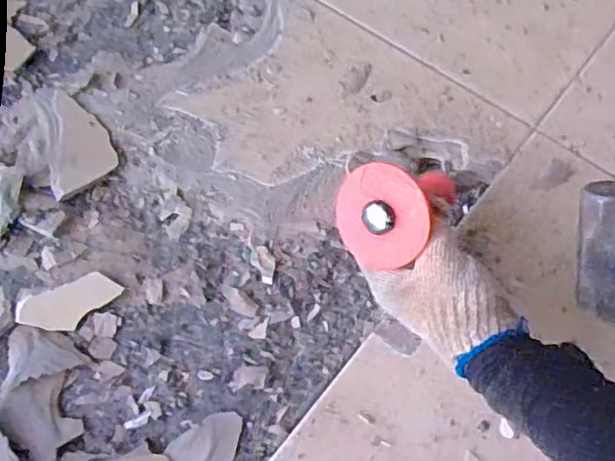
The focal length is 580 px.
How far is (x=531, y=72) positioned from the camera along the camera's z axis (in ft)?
1.91

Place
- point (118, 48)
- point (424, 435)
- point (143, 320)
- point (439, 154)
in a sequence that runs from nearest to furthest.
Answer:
point (424, 435) < point (143, 320) < point (439, 154) < point (118, 48)

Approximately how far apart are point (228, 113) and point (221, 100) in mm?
17

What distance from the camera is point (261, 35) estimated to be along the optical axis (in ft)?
1.99

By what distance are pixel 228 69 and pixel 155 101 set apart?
81 millimetres

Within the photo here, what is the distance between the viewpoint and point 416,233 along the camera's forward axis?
1.345 feet

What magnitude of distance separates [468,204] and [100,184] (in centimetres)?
34.4

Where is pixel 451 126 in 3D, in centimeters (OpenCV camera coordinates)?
(13.9, -10.1, 55.8)

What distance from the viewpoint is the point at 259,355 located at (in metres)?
0.48

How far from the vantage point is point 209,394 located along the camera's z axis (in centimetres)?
47.1

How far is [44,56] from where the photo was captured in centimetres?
59.7

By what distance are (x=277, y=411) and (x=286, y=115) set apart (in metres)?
0.28

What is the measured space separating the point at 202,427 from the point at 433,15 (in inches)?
18.51

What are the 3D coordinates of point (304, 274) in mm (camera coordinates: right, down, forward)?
(-3, 39, 509)

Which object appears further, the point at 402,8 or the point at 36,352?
the point at 402,8

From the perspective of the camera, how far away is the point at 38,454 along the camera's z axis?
0.44m

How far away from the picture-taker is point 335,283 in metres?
0.51

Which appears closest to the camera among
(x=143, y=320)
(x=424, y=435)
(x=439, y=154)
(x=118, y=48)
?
(x=424, y=435)

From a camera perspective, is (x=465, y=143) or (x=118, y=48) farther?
(x=118, y=48)

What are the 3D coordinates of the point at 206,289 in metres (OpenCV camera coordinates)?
(-0.089, 0.052, 0.507)

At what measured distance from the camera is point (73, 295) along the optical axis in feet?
1.62

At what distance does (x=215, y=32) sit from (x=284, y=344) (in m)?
0.34

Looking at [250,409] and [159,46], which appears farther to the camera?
[159,46]
